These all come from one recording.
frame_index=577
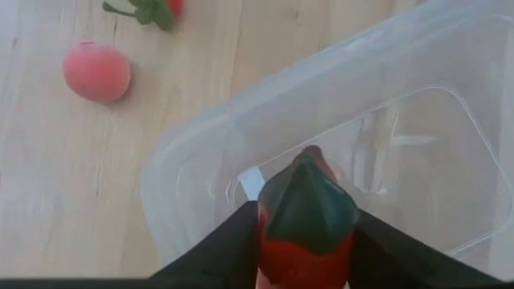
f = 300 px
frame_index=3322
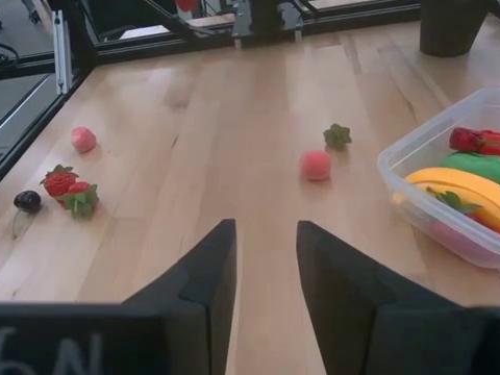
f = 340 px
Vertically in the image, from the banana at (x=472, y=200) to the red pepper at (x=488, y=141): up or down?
Up
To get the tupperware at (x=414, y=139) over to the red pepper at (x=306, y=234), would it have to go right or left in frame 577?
Left
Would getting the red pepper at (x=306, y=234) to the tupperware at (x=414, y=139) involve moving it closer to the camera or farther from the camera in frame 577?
Farther
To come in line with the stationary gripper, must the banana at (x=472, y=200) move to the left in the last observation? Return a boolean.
True
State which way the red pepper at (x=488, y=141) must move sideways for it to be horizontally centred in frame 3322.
Left
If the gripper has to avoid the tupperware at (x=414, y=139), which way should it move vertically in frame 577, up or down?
Down
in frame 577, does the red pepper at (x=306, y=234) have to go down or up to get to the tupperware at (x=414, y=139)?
Up
